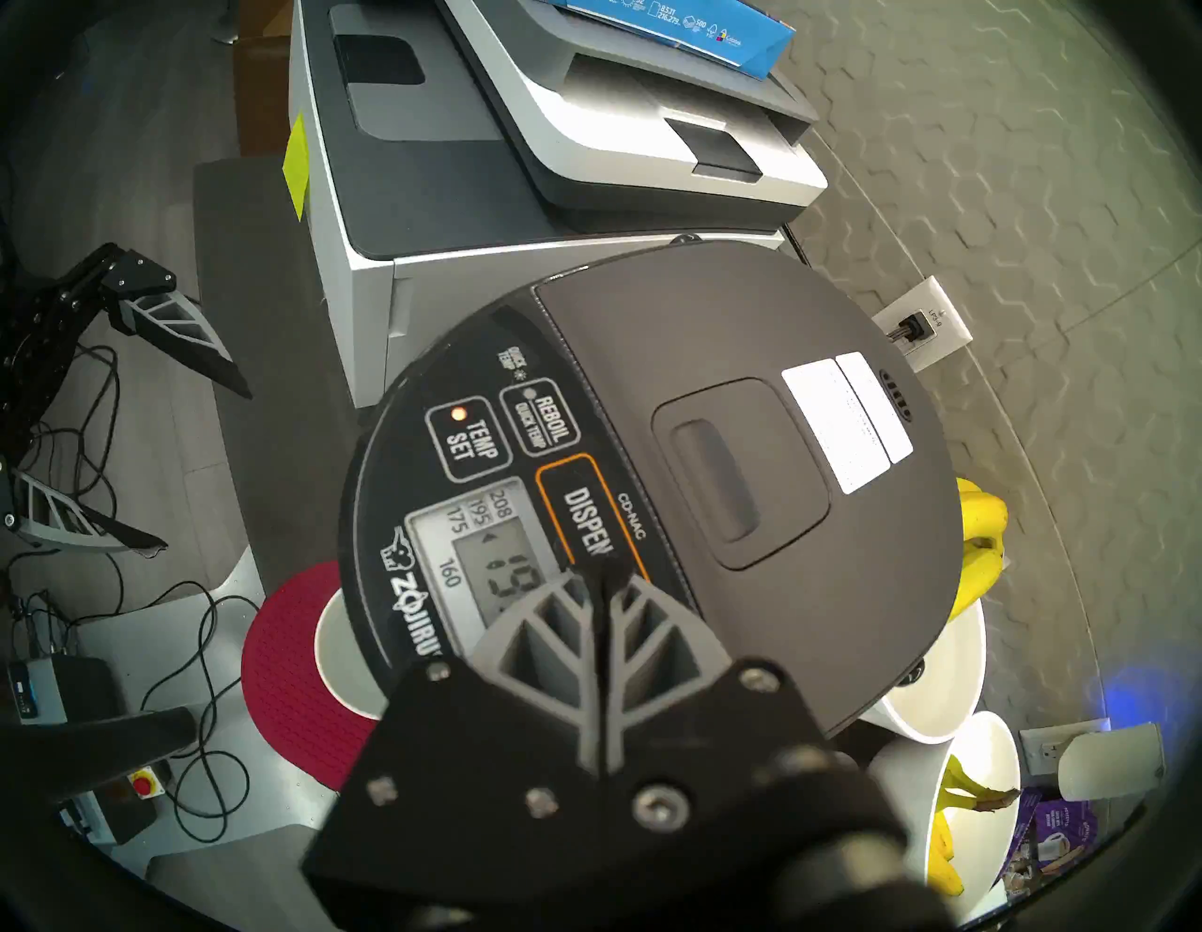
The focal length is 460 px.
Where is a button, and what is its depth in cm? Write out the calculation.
Pixel: (588, 520)
Edges: (561, 539), (619, 513)
Size in the image = √((619 − 561)² + (539 − 513)²) = 64 px
Real size ≈ 1.8 cm
Distance from the camera = focal length × real size ÷ size in the image = 460 × 1.8 ÷ 64 = 12.9 cm
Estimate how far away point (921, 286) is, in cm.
41.3
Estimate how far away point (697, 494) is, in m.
0.141
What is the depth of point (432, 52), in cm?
32.9
